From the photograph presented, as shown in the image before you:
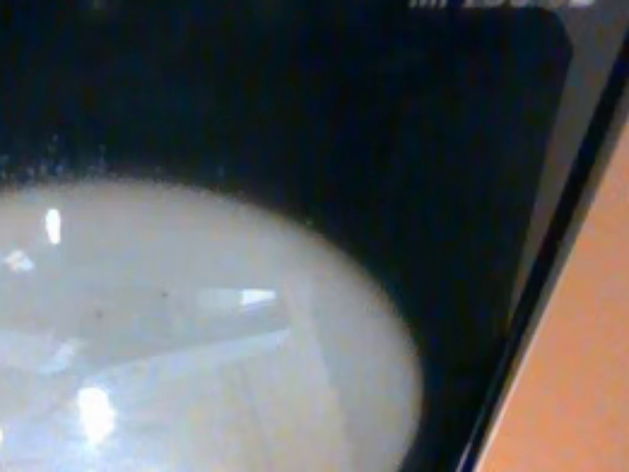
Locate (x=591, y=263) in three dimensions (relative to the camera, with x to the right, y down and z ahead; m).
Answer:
(0.280, 0.031, 0.897)

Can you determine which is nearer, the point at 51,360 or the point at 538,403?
the point at 51,360

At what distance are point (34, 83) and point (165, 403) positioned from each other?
0.03m

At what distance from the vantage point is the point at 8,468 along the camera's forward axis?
71mm

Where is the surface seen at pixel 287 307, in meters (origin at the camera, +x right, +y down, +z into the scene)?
(-0.002, 0.006, 0.067)

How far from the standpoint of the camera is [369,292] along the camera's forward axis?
67 mm

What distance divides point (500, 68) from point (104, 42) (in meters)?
0.03

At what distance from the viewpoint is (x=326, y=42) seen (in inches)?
2.21

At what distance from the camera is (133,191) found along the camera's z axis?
59mm

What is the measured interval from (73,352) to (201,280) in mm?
13

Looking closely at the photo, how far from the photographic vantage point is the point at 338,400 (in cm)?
7.3

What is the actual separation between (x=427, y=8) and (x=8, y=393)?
0.05 meters

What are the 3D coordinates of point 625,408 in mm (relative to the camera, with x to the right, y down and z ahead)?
(324, 187, 919)

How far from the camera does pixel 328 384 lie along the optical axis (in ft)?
0.24

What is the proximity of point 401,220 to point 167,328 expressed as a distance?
2.1cm

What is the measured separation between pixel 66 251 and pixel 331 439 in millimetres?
32

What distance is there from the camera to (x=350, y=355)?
0.07 meters

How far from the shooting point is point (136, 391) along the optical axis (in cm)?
6.9

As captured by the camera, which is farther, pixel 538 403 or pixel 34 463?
pixel 538 403

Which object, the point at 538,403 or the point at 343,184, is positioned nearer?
the point at 343,184

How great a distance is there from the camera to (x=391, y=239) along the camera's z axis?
0.07m
